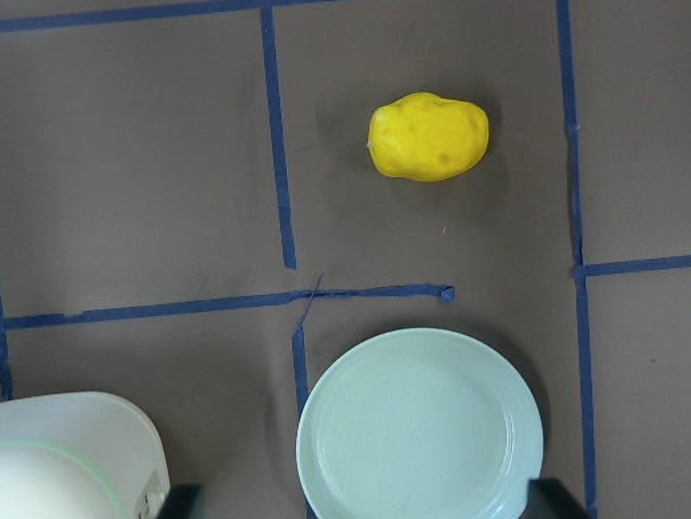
Let me check the distance from the surface at [355, 30] to the surface at [506, 458]. Answer in centimetres. Round it.
Answer:
Roughly 37 centimeters in a straight line.
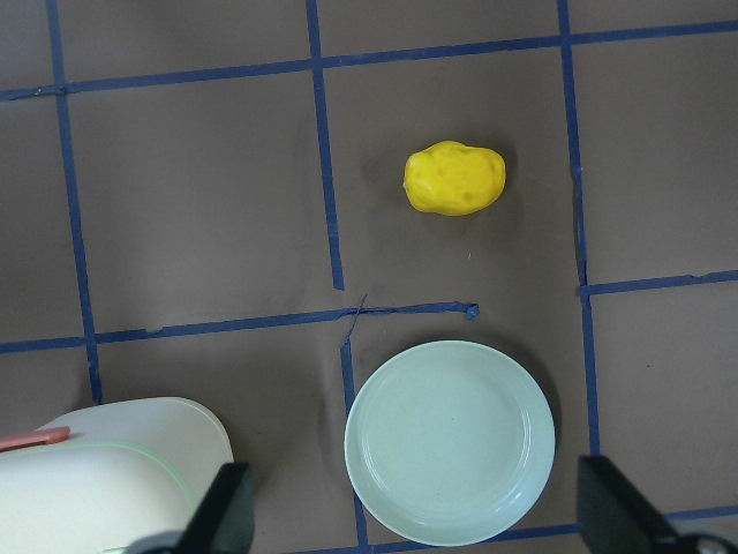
Let me check the distance from the surface at [251, 76] to the surface at [67, 417]. Answer in centimetres. Round it.
Answer:
Roughly 35 centimeters in a straight line.
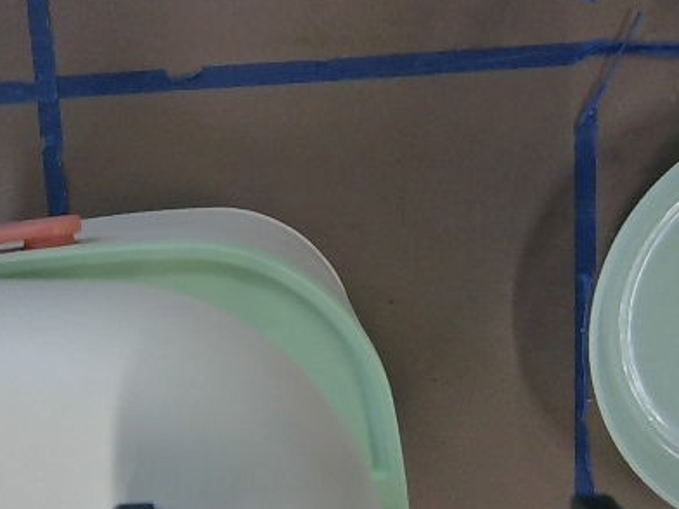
Let me check the distance from the surface at [90, 219] to the surface at [305, 437]. Answer in centimetres. Round it.
Answer:
Roughly 19 centimeters in a straight line.
